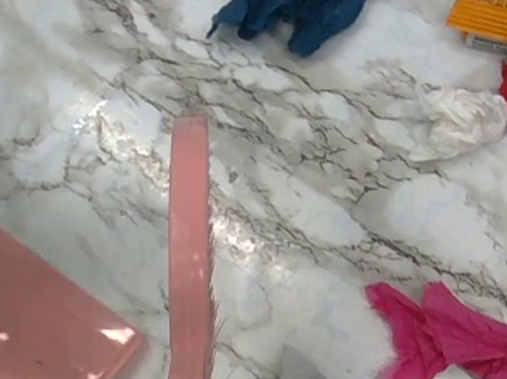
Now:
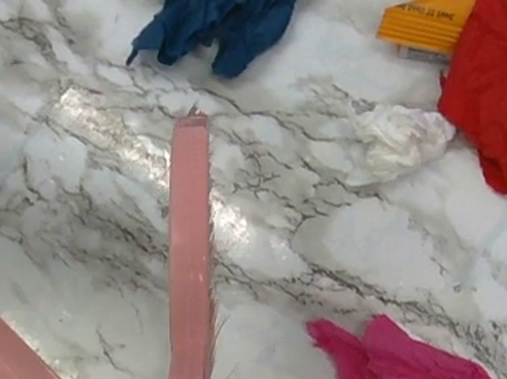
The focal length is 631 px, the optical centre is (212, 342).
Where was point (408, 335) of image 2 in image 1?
[461, 303]
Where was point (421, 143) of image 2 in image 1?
[484, 122]
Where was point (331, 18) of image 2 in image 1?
[401, 8]
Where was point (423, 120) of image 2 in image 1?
[489, 100]
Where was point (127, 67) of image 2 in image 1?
[205, 41]
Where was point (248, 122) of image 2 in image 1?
[318, 98]
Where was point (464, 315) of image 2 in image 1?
out of view
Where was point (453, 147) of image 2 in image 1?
out of view
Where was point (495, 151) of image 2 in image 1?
out of view
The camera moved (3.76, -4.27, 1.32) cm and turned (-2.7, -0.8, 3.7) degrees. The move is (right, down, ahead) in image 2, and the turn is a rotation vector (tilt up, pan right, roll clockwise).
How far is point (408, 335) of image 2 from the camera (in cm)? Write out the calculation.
Match in image 1: (461, 303)
Lens distortion: small
Without the rotation = (461, 303) rotated by (2.7, 0.8, -3.7) degrees = (468, 256)
Disparity in y = 256 - 335 = -79 px
Pixels from centre = 256 - 342 = -86 px
Depth = (focal length × move down - pixels from centre × move ahead) / disparity = (631 × (-4.27) - (-86) × 1.32) / (-79) = (-2694.37 - (-113.52)) / (-79) = -2580.85 / (-79) = 32.7 cm
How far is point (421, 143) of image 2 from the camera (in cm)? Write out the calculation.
Match in image 1: (484, 122)
Lens distortion: small
Without the rotation = (484, 122) rotated by (2.7, 0.8, -3.7) degrees = (484, 69)
Disparity in y = 69 - 143 = -74 px
Pixels from centre = 69 - 342 = -273 px
Depth = (focal length × move down - pixels from centre × move ahead) / disparity = (631 × (-4.27) - (-273) × 1.32) / (-74) = (-2694.37 - (-360.36)) / (-74) = -2334.01 / (-74) = 31.5 cm
